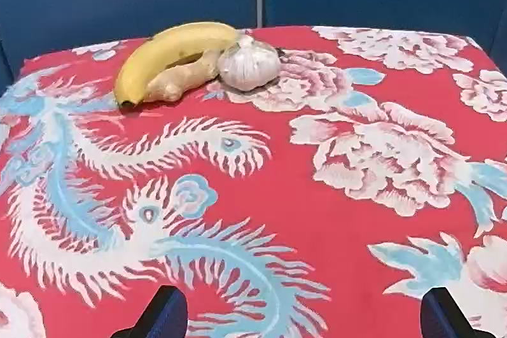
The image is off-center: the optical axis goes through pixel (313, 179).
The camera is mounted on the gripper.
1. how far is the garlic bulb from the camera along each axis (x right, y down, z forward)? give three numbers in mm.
(-47, -106, 315)
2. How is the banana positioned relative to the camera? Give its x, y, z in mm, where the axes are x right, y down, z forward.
(-116, -141, 348)
